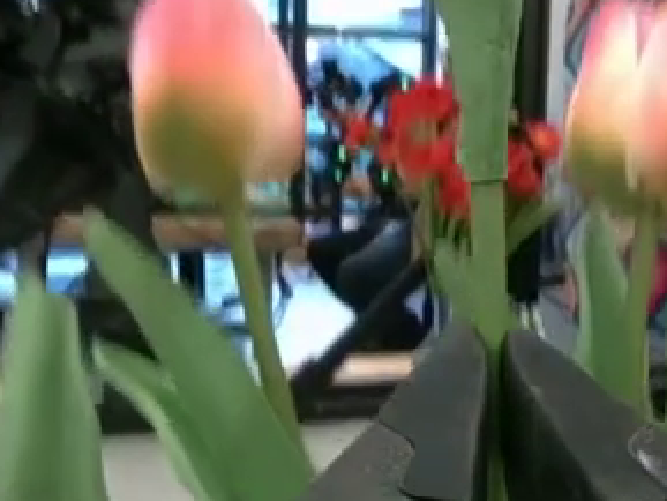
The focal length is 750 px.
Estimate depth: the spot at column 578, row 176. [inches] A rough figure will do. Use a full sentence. The distance between the lens and the spot at column 578, row 176 is 6 inches.
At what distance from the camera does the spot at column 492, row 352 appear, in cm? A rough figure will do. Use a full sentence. The spot at column 492, row 352 lies at roughly 10 centimeters from the camera.
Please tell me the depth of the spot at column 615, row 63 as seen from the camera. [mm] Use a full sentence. Relative to the camera, the spot at column 615, row 63 sits at a depth of 150 millimeters.
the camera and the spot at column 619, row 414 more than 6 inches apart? No
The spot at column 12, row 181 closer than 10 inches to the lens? No
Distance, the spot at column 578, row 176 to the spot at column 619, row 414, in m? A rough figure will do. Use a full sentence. A string stretched from the spot at column 578, row 176 to the spot at column 619, row 414 would measure 0.09 meters.
